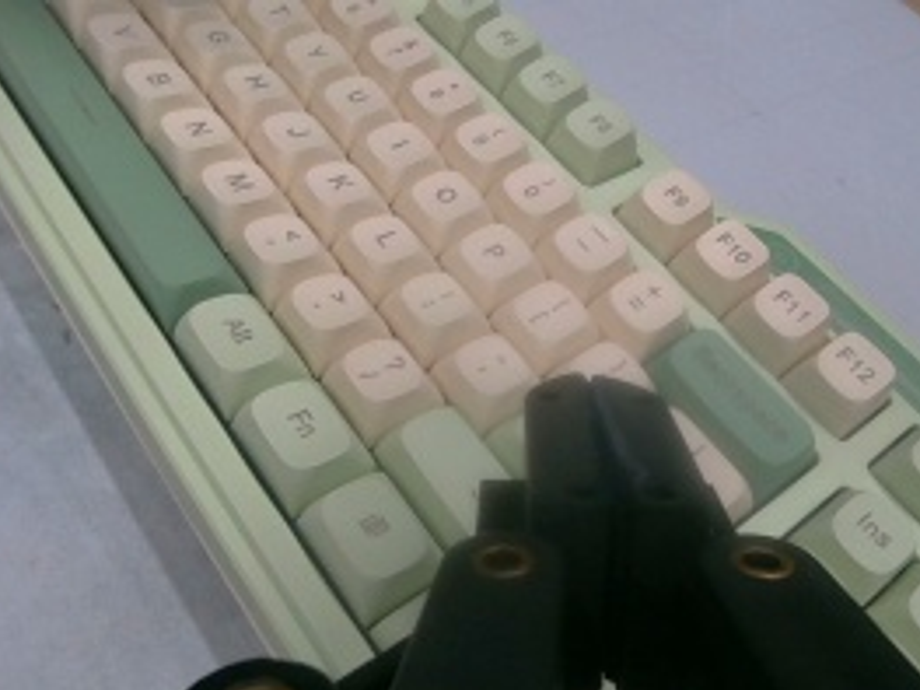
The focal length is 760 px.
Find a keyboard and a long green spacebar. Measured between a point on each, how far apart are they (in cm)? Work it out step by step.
Keyboard: at (362, 225), depth ≈ 16.2 cm
Long green spacebar: at (180, 271), depth ≈ 14.7 cm
Gap in the image plane ≈ 3.5 cm
Depth gap = 16.2 - 14.7 = 1.5 cm
Distance = √(gap in the image plane² + depth gap²) = √(3.5² + 1.5²) = 3.8 cm
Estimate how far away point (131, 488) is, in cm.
15.1
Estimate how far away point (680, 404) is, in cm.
15.5
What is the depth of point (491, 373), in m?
0.148
